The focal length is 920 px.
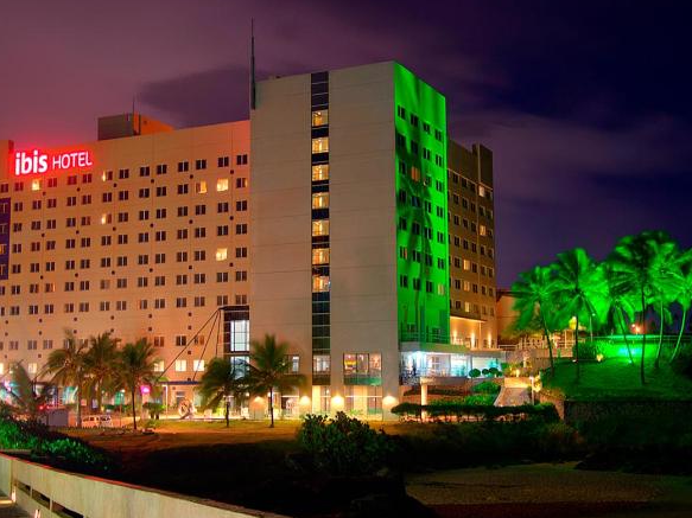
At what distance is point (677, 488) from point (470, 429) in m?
24.3

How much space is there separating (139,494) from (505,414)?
193ft

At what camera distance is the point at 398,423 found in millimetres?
75813

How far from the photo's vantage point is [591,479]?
45.3m

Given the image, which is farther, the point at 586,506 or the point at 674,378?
the point at 674,378

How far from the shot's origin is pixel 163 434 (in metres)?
73.7

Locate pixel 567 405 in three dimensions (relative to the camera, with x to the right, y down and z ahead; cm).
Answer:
(1607, 1066, 6577)

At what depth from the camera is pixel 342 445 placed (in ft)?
151

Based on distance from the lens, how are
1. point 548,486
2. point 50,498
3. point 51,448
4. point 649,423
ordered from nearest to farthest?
point 50,498 → point 51,448 → point 548,486 → point 649,423

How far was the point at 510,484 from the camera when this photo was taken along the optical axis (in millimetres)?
43787

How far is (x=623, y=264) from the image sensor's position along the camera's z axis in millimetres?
76381

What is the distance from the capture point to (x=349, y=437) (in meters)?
46.6

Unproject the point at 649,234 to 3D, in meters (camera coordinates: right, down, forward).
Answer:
(25.84, -2.12, 77.06)

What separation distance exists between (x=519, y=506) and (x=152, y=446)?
33.6 meters

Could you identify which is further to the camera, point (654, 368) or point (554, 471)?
point (654, 368)

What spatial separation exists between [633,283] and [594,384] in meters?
10.3

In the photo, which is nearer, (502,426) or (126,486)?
(126,486)

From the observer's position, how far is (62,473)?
15489mm

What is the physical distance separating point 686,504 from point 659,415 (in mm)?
28704

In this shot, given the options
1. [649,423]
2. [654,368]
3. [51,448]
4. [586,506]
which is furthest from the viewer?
[654,368]

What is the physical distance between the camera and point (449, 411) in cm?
7201

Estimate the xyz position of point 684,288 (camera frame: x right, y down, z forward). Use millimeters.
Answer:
(28645, 2517, 76654)

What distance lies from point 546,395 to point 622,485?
2941 cm
